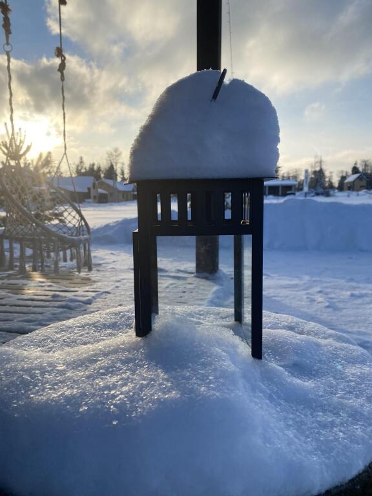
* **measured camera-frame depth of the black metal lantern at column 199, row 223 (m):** 0.520
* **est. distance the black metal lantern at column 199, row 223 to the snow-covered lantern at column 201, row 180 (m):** 0.057
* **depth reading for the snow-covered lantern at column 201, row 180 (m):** 0.518
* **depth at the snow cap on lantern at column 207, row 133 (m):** 0.487
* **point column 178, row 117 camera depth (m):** 0.493
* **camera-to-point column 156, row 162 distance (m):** 0.497
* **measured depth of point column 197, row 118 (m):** 0.490
